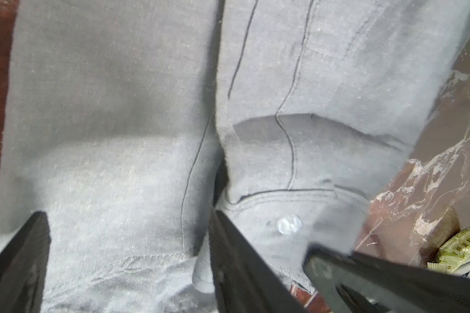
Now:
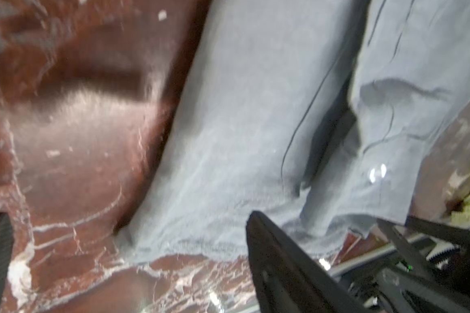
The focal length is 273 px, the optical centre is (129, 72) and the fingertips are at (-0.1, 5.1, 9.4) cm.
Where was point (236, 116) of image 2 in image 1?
[92, 158]
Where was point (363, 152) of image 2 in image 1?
[244, 198]
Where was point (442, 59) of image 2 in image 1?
[375, 95]
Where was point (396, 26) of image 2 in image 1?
[289, 49]
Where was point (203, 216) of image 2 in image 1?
[75, 277]
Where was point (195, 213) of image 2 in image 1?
[63, 274]
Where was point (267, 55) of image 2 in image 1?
[114, 87]
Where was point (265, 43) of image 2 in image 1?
[105, 73]
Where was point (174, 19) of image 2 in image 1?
out of view
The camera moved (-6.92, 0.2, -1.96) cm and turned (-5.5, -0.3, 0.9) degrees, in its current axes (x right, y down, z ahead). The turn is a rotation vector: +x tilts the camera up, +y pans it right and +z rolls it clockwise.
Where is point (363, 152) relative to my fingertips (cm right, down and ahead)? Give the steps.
In image 1: (244, 198)
Lens distortion: small
Corrected for the turn = (244, 198) rotated by (5.5, 0.3, -0.9) degrees = (243, 166)
Shift in x = 243 − 363 = -120 px
Pixels from centre = 243 − 129 = 114 px
Depth = (focal length × move right − pixels from centre × move ahead) ÷ shift = (273 × (-6.92) − 114 × (-1.96)) ÷ (-120) = (-1889.16 − (-223.44)) ÷ (-120) = -1665.72 ÷ (-120) = 13.9 cm
Right of the camera ≈ 12.0 cm
Down from the camera ≈ 3.8 cm
Offset = (right, down, depth) − fingertips = (12.0, 3.8, 13.9) − (-0.1, 5.1, 9.4) = (12.1, -1.3, 4.5) cm
Between the fingers? no
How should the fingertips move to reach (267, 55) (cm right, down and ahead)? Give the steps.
In image 1: (114, 87)
Lens distortion: small
Corrected for the turn = (114, 87) rotated by (5.5, 0.3, -0.9) degrees = (115, 61)
Shift in x = 115 − 267 = -152 px
Pixels from centre = 115 − 129 = -14 px
Depth = (focal length × move right − pixels from centre × move ahead) ÷ shift = (273 × (-6.92) − (-14) × (-1.96)) ÷ (-152) = (-1889.16 − 27.44) ÷ (-152) = -1916.6 ÷ (-152) = 12.6 cm
Right of the camera = (x − centre x) × depth ÷ focal length = (267 − 129) × 12.6 ÷ 273 = 6.4 cm
Down from the camera = (y − centre y) × depth ÷ focal length = (55 − 72) × 12.6 ÷ 273 = -0.8 cm
Offset = (right, down, depth) − fingertips = (6.4, -0.8, 12.6) − (-0.1, 5.1, 9.4) = (6.5, -5.9, 3.2) cm
Between the fingers? no
